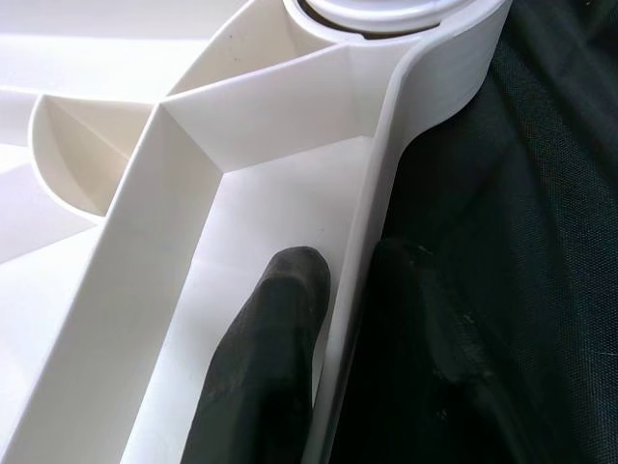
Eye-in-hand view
What's the distance to the spot at pixel (x=126, y=375) from the camera position?
A. 6 centimetres B. 11 centimetres C. 20 centimetres D. 39 centimetres
B
how far away is the spot at pixel (x=341, y=97) from the camera in this shot
A. 7 centimetres B. 11 centimetres
B
how far away is the spot at pixel (x=348, y=346) from the spot at pixel (x=461, y=144)
A. 13 centimetres B. 8 centimetres C. 5 centimetres
B
Which one is more distant from the lens: the spot at pixel (x=348, y=346) or the spot at pixel (x=461, y=144)?
A. the spot at pixel (x=461, y=144) B. the spot at pixel (x=348, y=346)
A
Need depth of the spot at pixel (x=438, y=187) from the camera.
A. 31 centimetres B. 20 centimetres C. 13 centimetres D. 8 centimetres
C
the camera and the spot at pixel (x=246, y=242) less than 30 centimetres apart?
A. No B. Yes
B
Tell me the distance from the viewpoint to the spot at pixel (x=475, y=163).
A. 13 centimetres B. 8 centimetres
A
